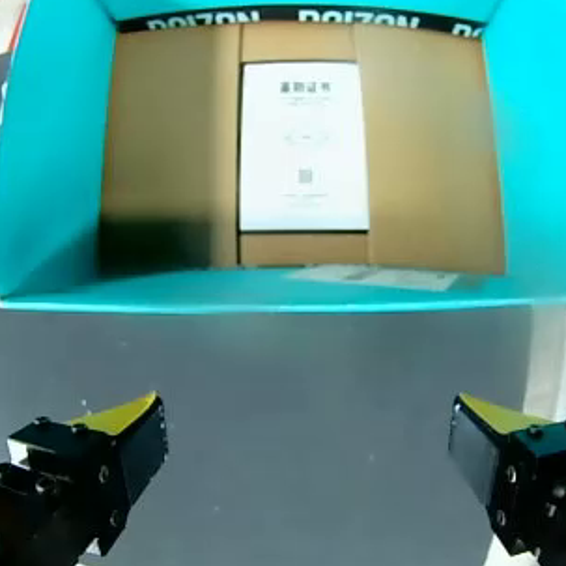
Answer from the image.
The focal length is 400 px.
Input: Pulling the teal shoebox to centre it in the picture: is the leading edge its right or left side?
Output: right
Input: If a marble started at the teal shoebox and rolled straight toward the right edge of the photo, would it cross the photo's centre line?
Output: yes
